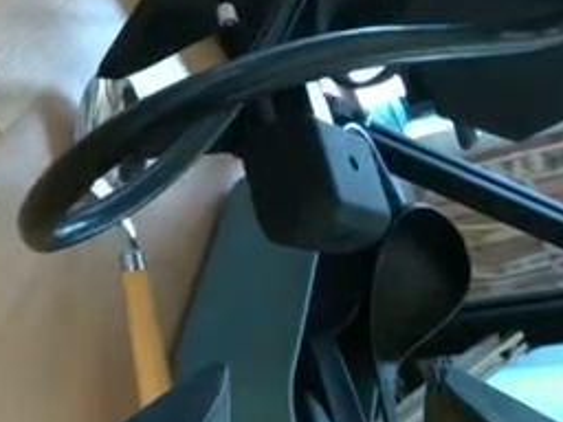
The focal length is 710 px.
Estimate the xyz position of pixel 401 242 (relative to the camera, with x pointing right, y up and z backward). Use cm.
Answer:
(6.7, -1.8, -40.3)

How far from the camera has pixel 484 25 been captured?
17.1 centimetres

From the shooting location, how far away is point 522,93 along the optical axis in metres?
0.190

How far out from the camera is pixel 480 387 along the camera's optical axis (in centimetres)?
9.6

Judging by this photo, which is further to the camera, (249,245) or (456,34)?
(249,245)

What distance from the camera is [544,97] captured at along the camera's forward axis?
18.9 cm

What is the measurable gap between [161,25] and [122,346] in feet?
0.463

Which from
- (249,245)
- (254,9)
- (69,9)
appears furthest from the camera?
(249,245)

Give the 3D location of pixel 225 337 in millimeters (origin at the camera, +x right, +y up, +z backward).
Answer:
(-26, -60, -330)

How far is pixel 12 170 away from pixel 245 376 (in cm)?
13.0

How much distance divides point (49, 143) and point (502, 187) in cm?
30.6

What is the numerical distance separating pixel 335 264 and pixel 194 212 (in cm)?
8.3

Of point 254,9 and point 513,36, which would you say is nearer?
point 513,36

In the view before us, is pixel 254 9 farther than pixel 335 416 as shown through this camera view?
No

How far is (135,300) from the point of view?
317 mm

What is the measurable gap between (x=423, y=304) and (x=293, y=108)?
8.42 inches

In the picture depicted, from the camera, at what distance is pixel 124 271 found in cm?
32.2

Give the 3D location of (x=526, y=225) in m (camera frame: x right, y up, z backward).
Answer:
(0.165, -0.010, -0.486)

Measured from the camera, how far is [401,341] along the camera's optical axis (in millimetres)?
408

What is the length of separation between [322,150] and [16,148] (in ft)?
0.434

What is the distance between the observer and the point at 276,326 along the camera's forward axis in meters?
0.310

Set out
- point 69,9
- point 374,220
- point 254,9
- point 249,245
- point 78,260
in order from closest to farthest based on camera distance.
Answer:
point 254,9, point 374,220, point 78,260, point 69,9, point 249,245

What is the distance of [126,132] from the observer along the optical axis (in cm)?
15.7
